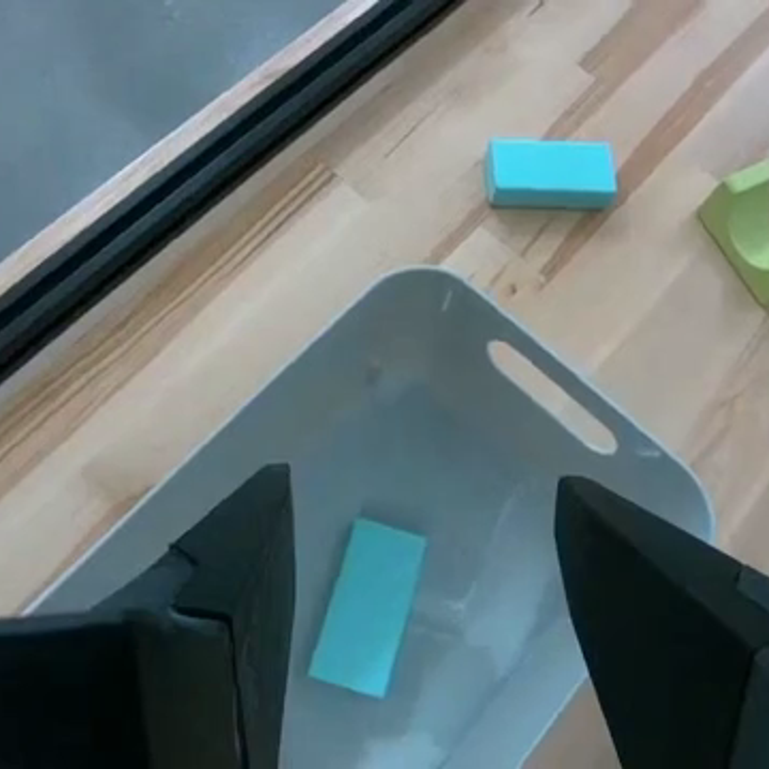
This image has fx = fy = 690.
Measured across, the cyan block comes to 3 cm.
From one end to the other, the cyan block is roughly 6 cm.
